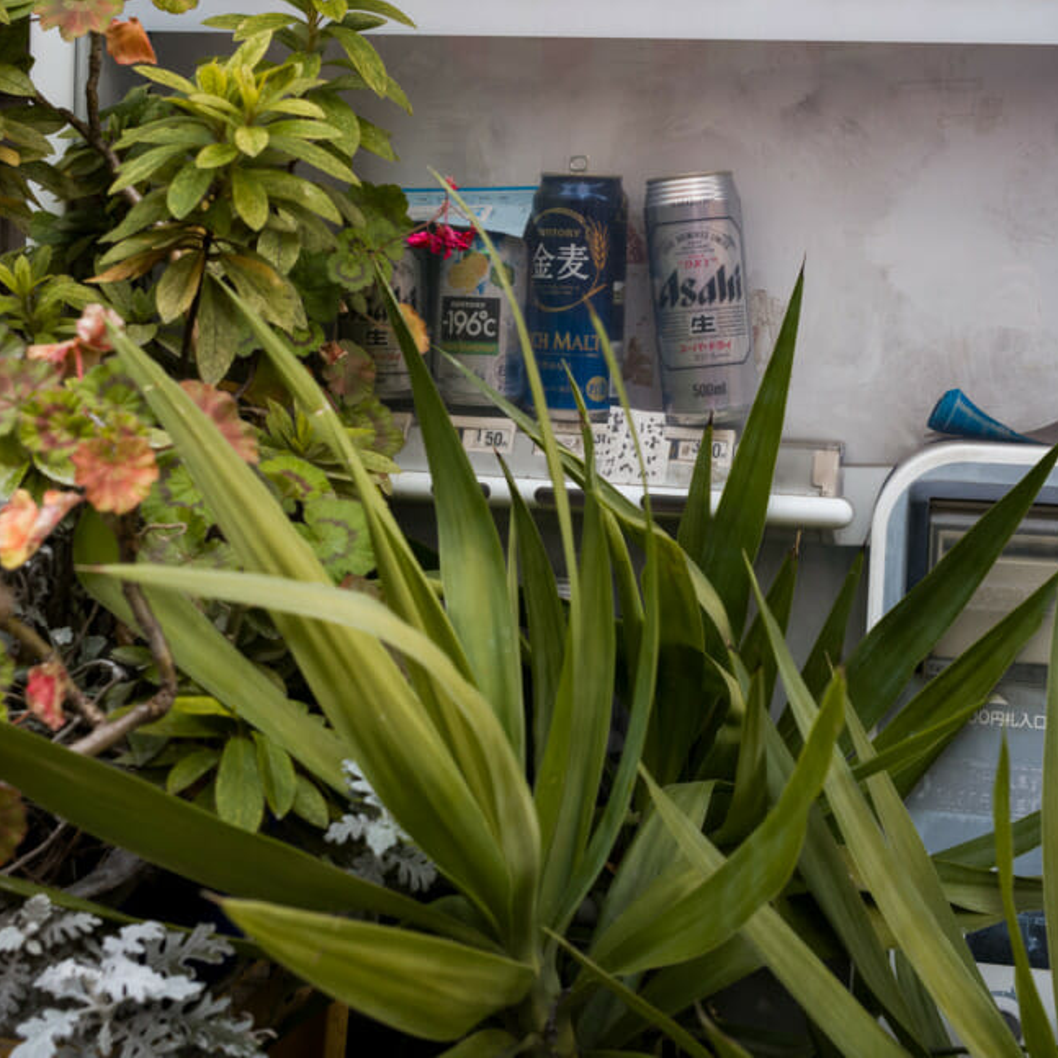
Give the depth of the blue 金麦 can at (x=576, y=286) relative to the camera. A rough figure will do. Tell me briefly.
Answer:
Around 1.4 metres.
Not the pixel distance, the real one: how far is the silver asahi can at (x=699, y=296) from the yucca leaf at (x=363, y=667)? A rough figure will do. Tell me briefly.
Answer:
~0.5 metres
What depth would a depth sensor at the camera report for the silver asahi can at (x=699, y=296)? A rough figure will do. Tell me briefly.
Answer:
Roughly 1.3 metres from the viewpoint.
What distance separates the white vending machine from the camera? A rough figure will do. Tell me briefly.
Answer:
1.4 metres from the camera.
Estimate depth: the yucca leaf at (x=363, y=667). A rough figure will do. Answer in a sentence.
Answer:
That's 0.9 metres.
